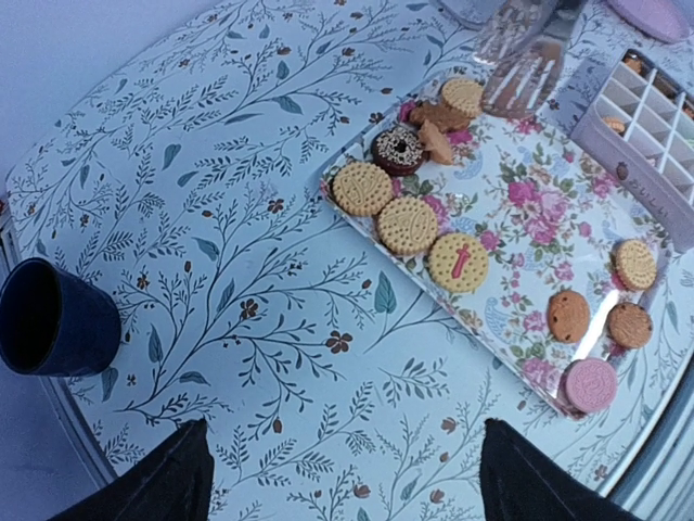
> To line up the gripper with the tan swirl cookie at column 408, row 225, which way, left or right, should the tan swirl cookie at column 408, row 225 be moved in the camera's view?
Left
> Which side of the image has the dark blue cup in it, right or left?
Left
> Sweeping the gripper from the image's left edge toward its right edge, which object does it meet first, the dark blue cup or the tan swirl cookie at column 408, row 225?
The dark blue cup
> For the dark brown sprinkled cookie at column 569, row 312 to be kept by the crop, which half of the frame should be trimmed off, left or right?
Left
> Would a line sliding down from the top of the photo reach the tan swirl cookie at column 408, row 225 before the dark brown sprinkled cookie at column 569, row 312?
Yes
